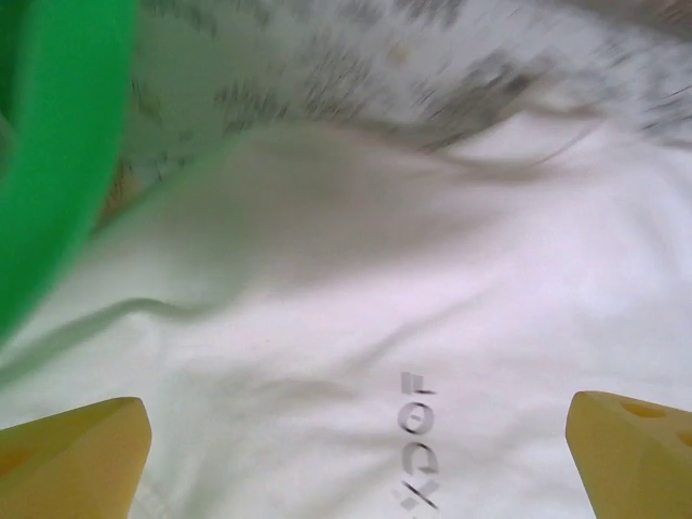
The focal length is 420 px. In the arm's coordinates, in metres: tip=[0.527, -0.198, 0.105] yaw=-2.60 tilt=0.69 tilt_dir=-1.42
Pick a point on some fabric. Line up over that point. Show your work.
Fabric: at (357, 324)
Where the gripper would land: (294, 378)
Error right in the image ≈ 0.027 m
Error up in the image ≈ 0.022 m
Image right, in the arm's axes = (cos(yaw), sin(yaw)) = (cos(-2.60), sin(-2.60)) = (-0.857, -0.516)
Image up, in the arm's axes = (-sin(yaw), cos(yaw)) = (0.516, -0.857)
Move = error right × image right + error up × image up = 0.027 × (-0.857, -0.516) + 0.022 × (0.516, -0.857) = (-0.012, -0.033) m
Target = tip + move = (0.527, -0.198) + (-0.012, -0.033) = (0.515, -0.231) m
Distance to move = √((-0.012)² + (-0.033)²) = 0.035 m
Lined up already (within 0.02 m)? 0.035 ≥ 0.02, so no
